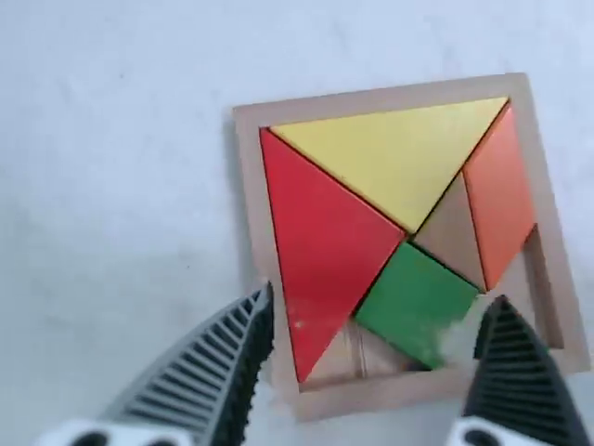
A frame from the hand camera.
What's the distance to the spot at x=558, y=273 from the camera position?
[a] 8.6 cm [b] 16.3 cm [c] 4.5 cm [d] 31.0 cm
[b]
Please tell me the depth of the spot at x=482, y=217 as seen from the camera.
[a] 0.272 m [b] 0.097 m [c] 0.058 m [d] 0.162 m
[d]
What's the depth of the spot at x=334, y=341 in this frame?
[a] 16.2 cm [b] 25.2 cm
[a]
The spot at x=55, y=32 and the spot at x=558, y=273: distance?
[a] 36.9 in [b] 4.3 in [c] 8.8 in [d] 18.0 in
[c]
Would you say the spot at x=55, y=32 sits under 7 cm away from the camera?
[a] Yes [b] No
[b]
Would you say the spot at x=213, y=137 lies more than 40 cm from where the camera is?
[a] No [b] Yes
[a]
